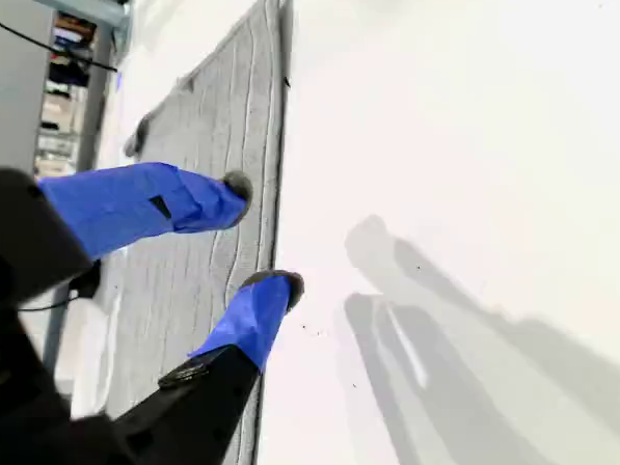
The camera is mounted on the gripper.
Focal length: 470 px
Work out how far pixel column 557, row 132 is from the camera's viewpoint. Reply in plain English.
Measured from the camera, pixel column 557, row 132 is 10.7 cm away.
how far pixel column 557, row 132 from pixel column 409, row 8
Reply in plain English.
Going straight from pixel column 557, row 132 to pixel column 409, row 8 covers 7.3 cm.
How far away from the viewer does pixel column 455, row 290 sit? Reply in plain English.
Looking through the camera, pixel column 455, row 290 is about 12.4 cm away.
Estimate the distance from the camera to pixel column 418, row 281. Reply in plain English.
The camera sees pixel column 418, row 281 at a depth of 13.5 cm.
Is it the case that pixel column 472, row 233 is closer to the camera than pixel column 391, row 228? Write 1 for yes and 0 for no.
1
